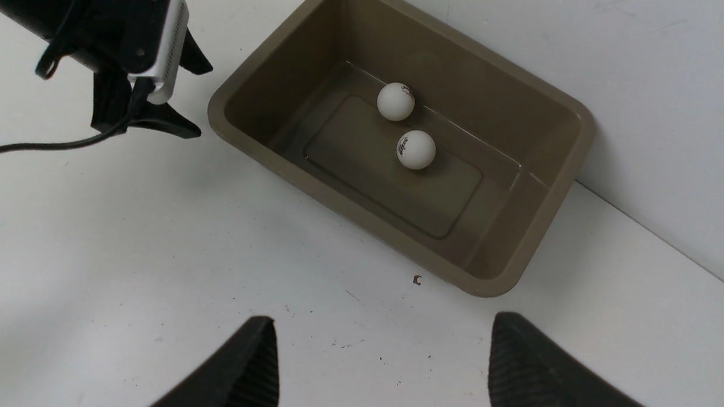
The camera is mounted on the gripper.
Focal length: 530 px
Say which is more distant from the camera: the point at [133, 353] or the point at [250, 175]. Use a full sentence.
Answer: Between the point at [133, 353] and the point at [250, 175], the one lying at greater depth is the point at [250, 175].
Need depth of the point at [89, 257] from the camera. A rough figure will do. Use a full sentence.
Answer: In camera coordinates, the point at [89, 257] has a depth of 49 cm.
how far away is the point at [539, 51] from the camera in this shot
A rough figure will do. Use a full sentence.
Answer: Along the camera's viewing axis, the point at [539, 51] is 51 cm out.
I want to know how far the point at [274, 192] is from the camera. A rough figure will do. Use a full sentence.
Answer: The image puts the point at [274, 192] at a depth of 54 cm.
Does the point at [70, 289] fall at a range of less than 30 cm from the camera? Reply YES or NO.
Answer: NO
